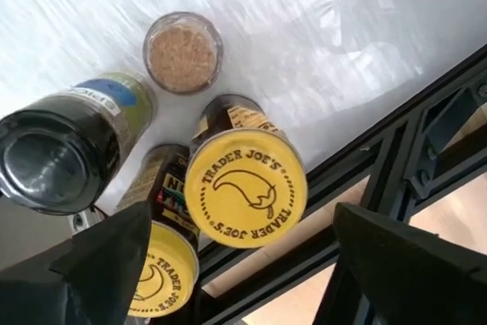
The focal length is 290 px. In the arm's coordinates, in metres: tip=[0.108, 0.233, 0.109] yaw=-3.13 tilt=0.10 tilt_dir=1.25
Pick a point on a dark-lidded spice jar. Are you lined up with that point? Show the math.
Dark-lidded spice jar: at (60, 144)
Going straight down, the gripper lands at: (246, 199)
Error right in the image ~ -0.068 m
Error up in the image ~ 0.025 m
Image right, in the arm's axes = (cos(yaw), sin(yaw)) = (cos(-3.13), sin(-3.13)) = (-1.000, -0.012)
Image up, in the arm's axes = (-sin(yaw), cos(yaw)) = (0.012, -1.000)
Move = error right * image right + error up * image up = -0.068 * (-1.000, -0.012) + 0.025 * (0.012, -1.000) = (0.068, -0.024) m
New position = tip + move = (0.108, 0.233) + (0.068, -0.024) = (0.176, 0.209) m
Distance to move = sqrt(0.068**2 + (-0.024)**2) = 0.072 m
Lined up (within 0.02 m)? 0.072 >= 0.02, so no
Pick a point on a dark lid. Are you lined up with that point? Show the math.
Dark lid: at (45, 162)
Going straight down, the gripper lands at: (246, 199)
Error right in the image ~ -0.075 m
Error up in the image ~ 0.019 m
Image right, in the arm's axes = (cos(yaw), sin(yaw)) = (cos(-3.13), sin(-3.13)) = (-1.000, -0.012)
Image up, in the arm's axes = (-sin(yaw), cos(yaw)) = (0.012, -1.000)
Move = error right * image right + error up * image up = -0.075 * (-1.000, -0.012) + 0.019 * (0.012, -1.000) = (0.075, -0.018) m
New position = tip + move = (0.108, 0.233) + (0.075, -0.018) = (0.183, 0.215) m
Distance to move = sqrt(0.075**2 + (-0.018)**2) = 0.077 m
Lined up (within 0.02 m)? 0.077 >= 0.02, so no
